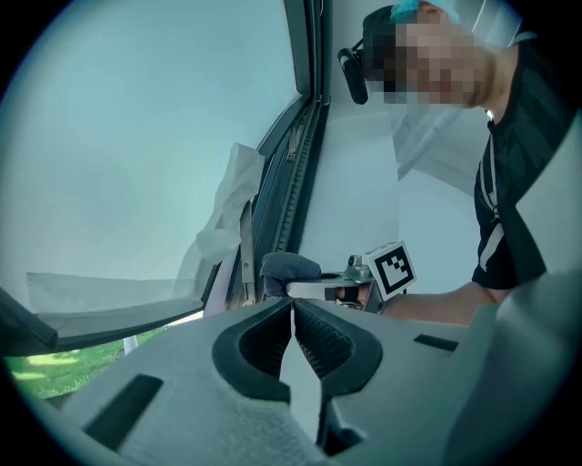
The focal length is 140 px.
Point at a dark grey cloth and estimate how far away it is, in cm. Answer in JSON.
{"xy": [282, 268], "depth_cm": 19.6}
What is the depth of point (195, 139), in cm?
17.5
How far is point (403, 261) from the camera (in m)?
0.154
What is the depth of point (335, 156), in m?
0.390
